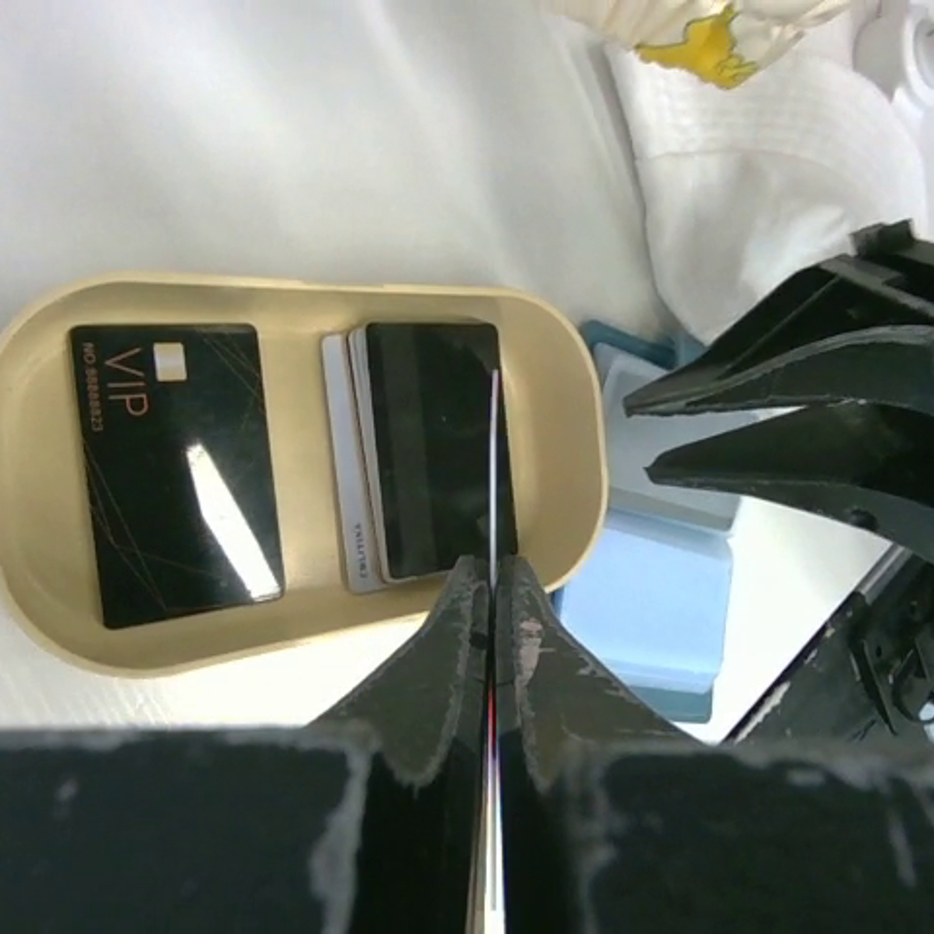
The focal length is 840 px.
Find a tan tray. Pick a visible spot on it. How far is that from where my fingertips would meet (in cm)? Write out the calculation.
Where the fingertips would meet: at (494, 574), depth ≈ 14.9 cm
Tan tray: at (30, 458), depth ≈ 22.9 cm
Ahead = object depth − fingertip depth = 22.9 − 14.9 = 8.0 cm
Right of the fingertips ≈ -12.8 cm
Down from the fingertips ≈ -2.2 cm
Straight-line distance = √(ahead² + right² + down²) = √(8.0² + (-12.8)² + (-2.2)²) = 15.3 cm
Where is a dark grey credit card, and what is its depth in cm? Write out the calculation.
Pixel: (168, 378)
Edge pixels: (161, 326), (196, 612)
Span in pixels = √((196 − 161)² + (612 − 326)²) = 288 px
True span ≈ 8.3 cm
Distance = focal length × true span ÷ span in pixels = 840 × 8.3 ÷ 288 = 24.2 cm
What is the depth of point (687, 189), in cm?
36.4
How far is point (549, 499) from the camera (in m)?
0.311
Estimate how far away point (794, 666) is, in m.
0.424
